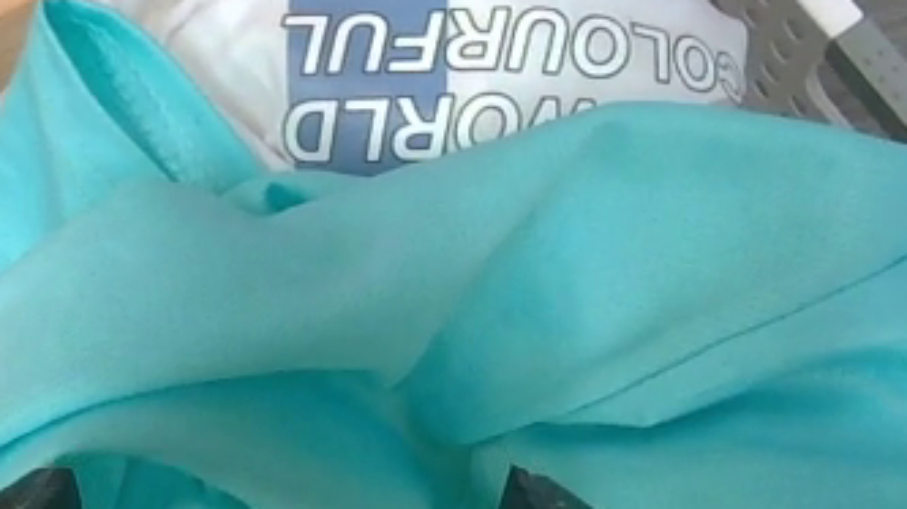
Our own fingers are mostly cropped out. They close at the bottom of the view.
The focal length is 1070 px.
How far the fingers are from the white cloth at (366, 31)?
10.5 cm
